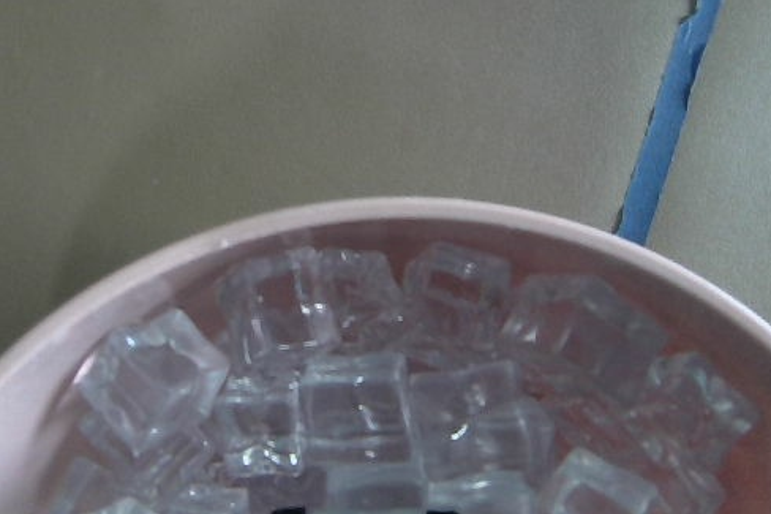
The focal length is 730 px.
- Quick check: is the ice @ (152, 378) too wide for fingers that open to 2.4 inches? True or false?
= false
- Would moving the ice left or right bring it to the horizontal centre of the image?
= right
